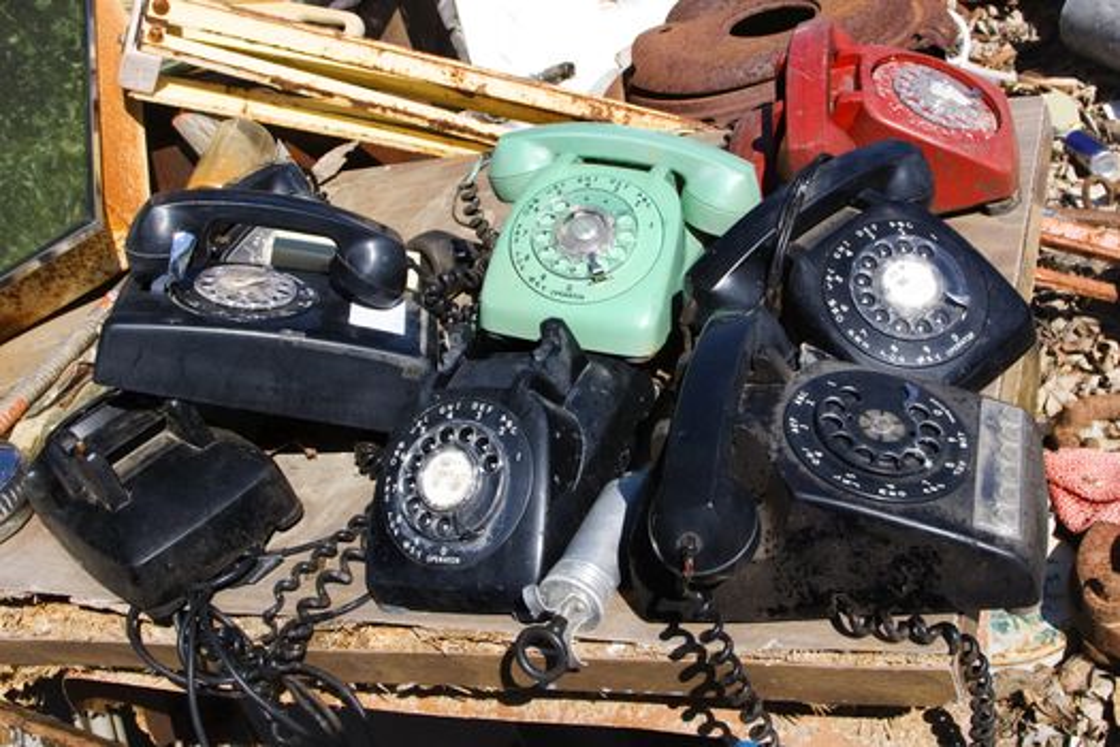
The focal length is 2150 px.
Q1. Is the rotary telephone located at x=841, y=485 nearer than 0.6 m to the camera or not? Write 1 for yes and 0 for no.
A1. 0

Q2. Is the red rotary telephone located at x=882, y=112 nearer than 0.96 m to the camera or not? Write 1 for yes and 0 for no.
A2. 0

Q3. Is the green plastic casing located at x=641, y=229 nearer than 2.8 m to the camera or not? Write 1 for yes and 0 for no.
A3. 1

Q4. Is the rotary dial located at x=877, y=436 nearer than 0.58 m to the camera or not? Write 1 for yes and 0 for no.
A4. 0

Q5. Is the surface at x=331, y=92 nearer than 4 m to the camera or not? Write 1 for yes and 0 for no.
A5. 1

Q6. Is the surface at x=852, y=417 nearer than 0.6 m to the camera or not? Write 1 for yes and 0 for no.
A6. 0

